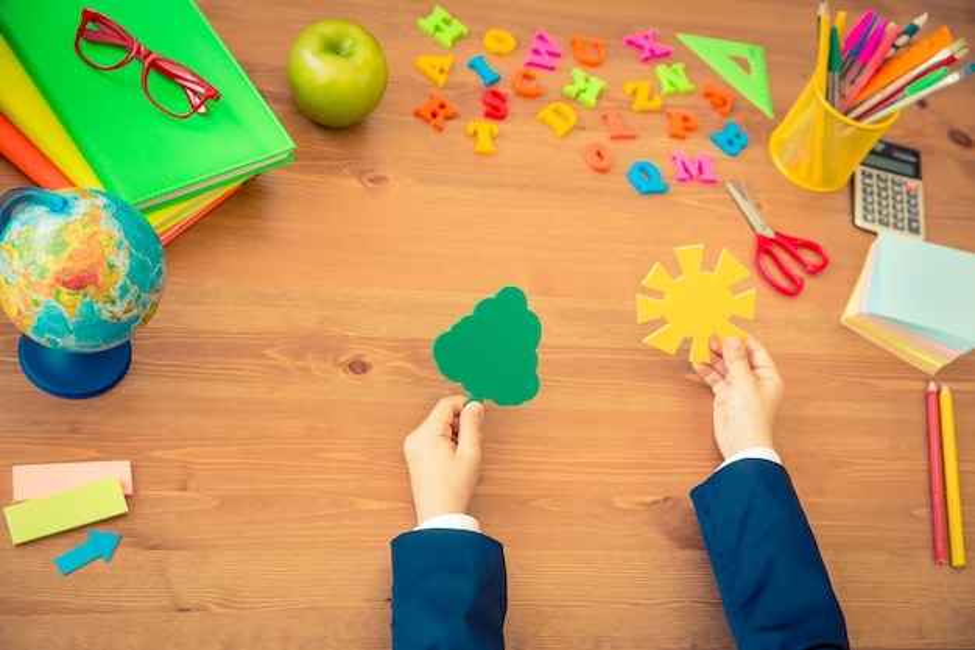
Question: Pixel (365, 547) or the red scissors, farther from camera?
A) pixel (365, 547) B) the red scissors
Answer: B)

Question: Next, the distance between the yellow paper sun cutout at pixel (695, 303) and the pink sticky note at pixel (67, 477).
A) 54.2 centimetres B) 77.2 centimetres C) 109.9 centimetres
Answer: A)

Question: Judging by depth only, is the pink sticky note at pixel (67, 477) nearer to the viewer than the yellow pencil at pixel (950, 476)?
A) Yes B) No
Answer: A)

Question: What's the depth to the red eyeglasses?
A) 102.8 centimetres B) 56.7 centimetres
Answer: A)

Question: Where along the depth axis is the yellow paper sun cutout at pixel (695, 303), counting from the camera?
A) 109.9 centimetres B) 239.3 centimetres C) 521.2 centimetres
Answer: A)

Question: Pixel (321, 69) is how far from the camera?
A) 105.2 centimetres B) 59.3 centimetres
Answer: A)

